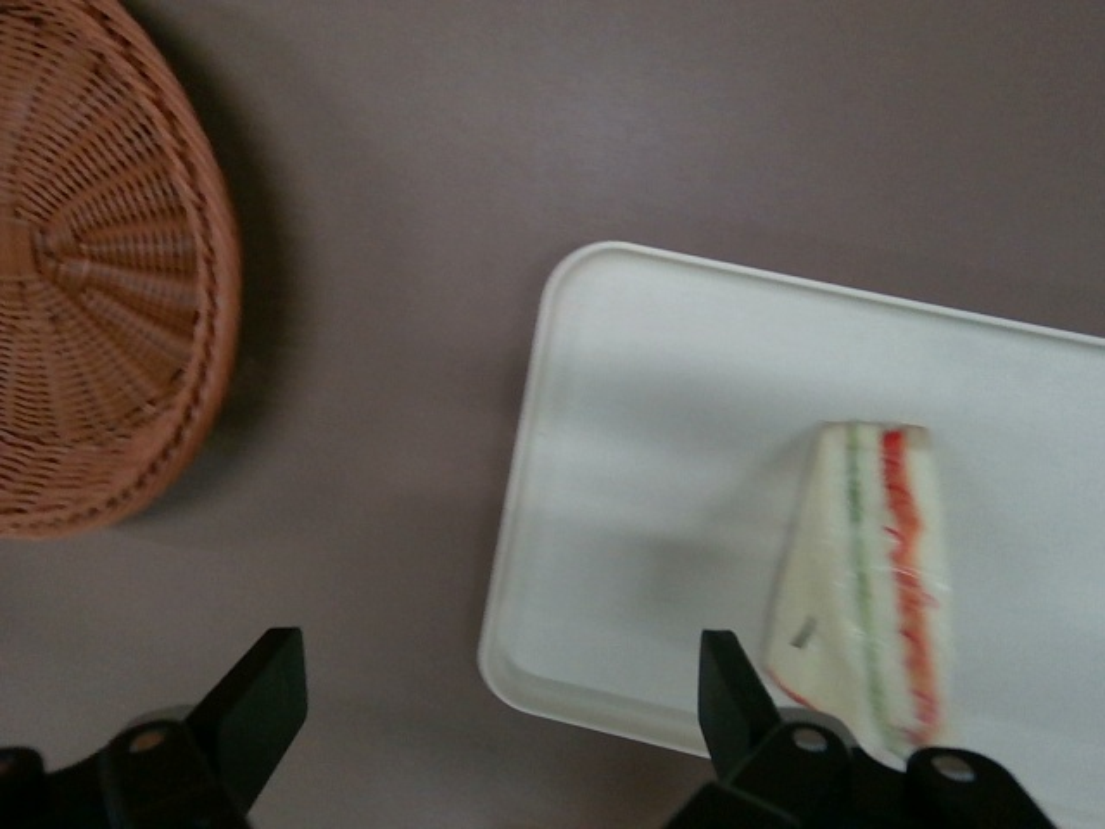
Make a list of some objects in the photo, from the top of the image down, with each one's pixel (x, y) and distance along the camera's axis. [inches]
1. brown wicker basket: [119, 266], 13.5 in
2. white plastic tray: [674, 406], 13.3 in
3. wrapped sandwich: [860, 634], 11.1 in

